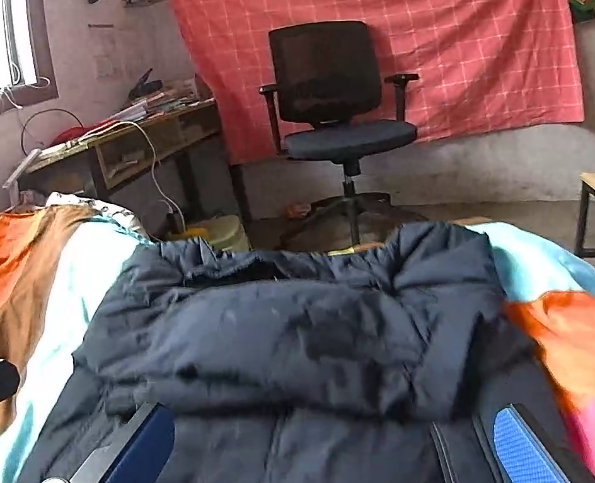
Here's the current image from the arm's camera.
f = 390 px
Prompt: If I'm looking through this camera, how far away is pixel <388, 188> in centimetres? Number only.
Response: 191.8

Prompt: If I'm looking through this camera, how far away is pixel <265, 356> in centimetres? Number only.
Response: 29.5

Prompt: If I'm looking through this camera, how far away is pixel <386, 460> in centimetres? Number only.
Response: 22.9

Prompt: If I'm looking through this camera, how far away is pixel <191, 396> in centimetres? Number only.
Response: 29.8

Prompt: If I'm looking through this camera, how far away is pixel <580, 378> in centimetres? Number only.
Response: 26.6

